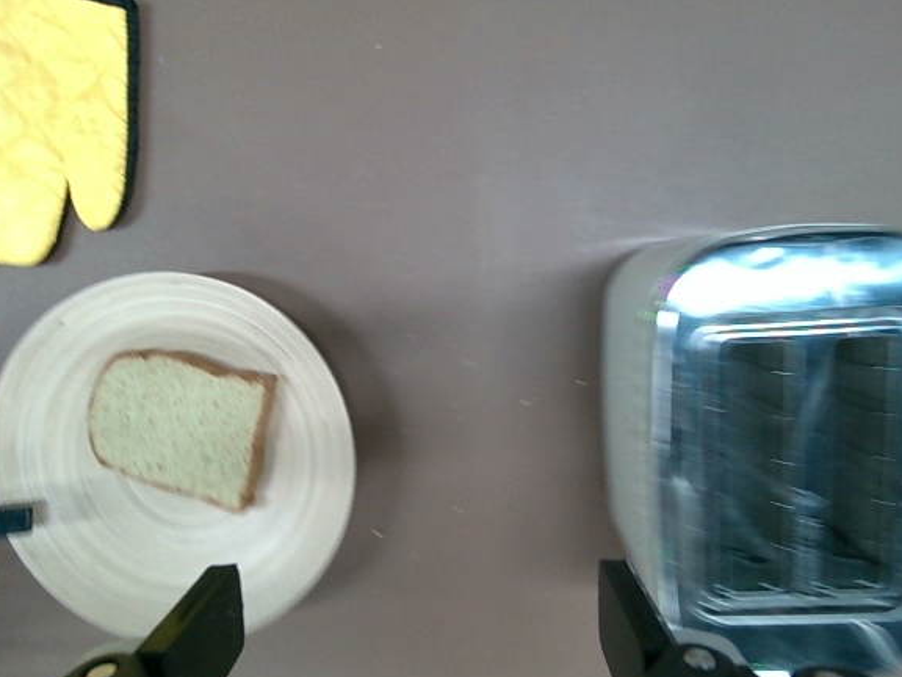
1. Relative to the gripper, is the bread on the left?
Yes.
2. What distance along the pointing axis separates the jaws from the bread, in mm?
332 mm in the pointing direction.
